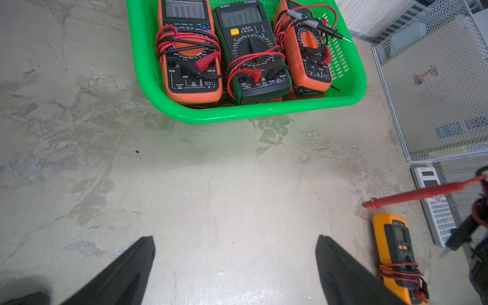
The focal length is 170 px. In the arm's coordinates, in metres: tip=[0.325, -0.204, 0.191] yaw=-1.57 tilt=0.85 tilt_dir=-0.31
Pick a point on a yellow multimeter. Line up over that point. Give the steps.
Yellow multimeter: at (400, 274)
Going straight down, the gripper lands at: (198, 224)
Error right in the image ≈ 0.324 m
Error up in the image ≈ -0.077 m
Image right, in the arm's axes = (cos(yaw), sin(yaw)) = (cos(-1.57), sin(-1.57)) = (0.001, -1.000)
Image up, in the arm's axes = (-sin(yaw), cos(yaw)) = (1.000, 0.001)
Move = error right × image right + error up × image up = 0.324 × (0.001, -1.000) + (-0.077) × (1.000, 0.001) = (-0.077, -0.324) m
Goal = tip + move = (0.325, -0.204) + (-0.077, -0.324) = (0.248, -0.528) m
Length of the move = √((-0.077)² + (-0.324)²) = 0.333 m
Already lined up (within 0.02 m)? 0.333 ≥ 0.02, so no
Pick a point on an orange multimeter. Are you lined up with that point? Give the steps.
Orange multimeter: at (187, 41)
Going straight down, the gripper lands at: (198, 224)
Error right in the image ≈ -0.041 m
Error up in the image ≈ 0.210 m
Image right, in the arm's axes = (cos(yaw), sin(yaw)) = (cos(-1.57), sin(-1.57)) = (0.001, -1.000)
Image up, in the arm's axes = (-sin(yaw), cos(yaw)) = (1.000, 0.001)
Move = error right × image right + error up × image up = -0.041 × (0.001, -1.000) + 0.210 × (1.000, 0.001) = (0.210, 0.041) m
Goal = tip + move = (0.325, -0.204) + (0.210, 0.041) = (0.535, -0.163) m
Length of the move = √(0.210² + 0.041²) = 0.214 m
Lined up (within 0.02 m)? 0.214 ≥ 0.02, so no
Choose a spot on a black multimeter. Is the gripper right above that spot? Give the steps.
Black multimeter: at (243, 29)
Going straight down, the gripper lands at: (198, 224)
Error right in the image ≈ 0.034 m
Error up in the image ≈ 0.254 m
Image right, in the arm's axes = (cos(yaw), sin(yaw)) = (cos(-1.57), sin(-1.57)) = (0.001, -1.000)
Image up, in the arm's axes = (-sin(yaw), cos(yaw)) = (1.000, 0.001)
Move = error right × image right + error up × image up = 0.034 × (0.001, -1.000) + 0.254 × (1.000, 0.001) = (0.254, -0.034) m
Goal = tip + move = (0.325, -0.204) + (0.254, -0.034) = (0.579, -0.238) m
Length of the move = √(0.254² + (-0.034)²) = 0.256 m
Lined up (within 0.02 m)? 0.256 ≥ 0.02, so no
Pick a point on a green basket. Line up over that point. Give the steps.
Green basket: at (346, 65)
Going straight down, the gripper lands at: (198, 224)
Error right in the image ≈ 0.245 m
Error up in the image ≈ 0.260 m
Image right, in the arm's axes = (cos(yaw), sin(yaw)) = (cos(-1.57), sin(-1.57)) = (0.001, -1.000)
Image up, in the arm's axes = (-sin(yaw), cos(yaw)) = (1.000, 0.001)
Move = error right × image right + error up × image up = 0.245 × (0.001, -1.000) + 0.260 × (1.000, 0.001) = (0.260, -0.245) m
Goal = tip + move = (0.325, -0.204) + (0.260, -0.245) = (0.585, -0.449) m
Length of the move = √(0.260² + (-0.245)²) = 0.357 m
Already lined up (within 0.02 m)? 0.357 ≥ 0.02, so no
